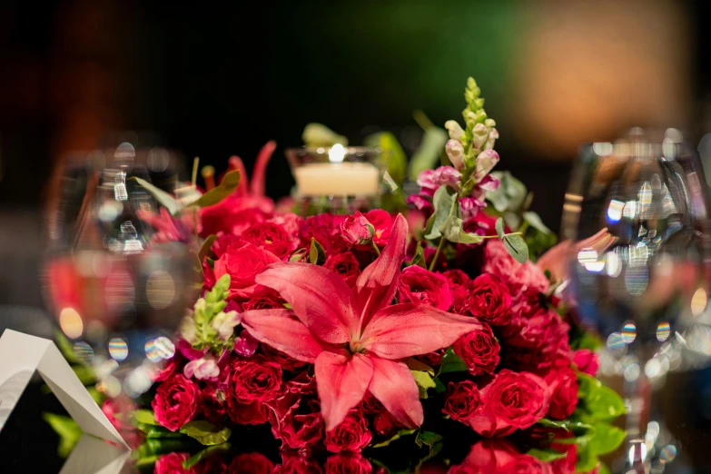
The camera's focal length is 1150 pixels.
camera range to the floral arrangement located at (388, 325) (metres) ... 0.727
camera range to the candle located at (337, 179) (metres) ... 0.980
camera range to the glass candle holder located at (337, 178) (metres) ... 0.980
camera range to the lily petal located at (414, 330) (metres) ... 0.717
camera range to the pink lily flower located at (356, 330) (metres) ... 0.732
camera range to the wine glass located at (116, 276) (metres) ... 0.778
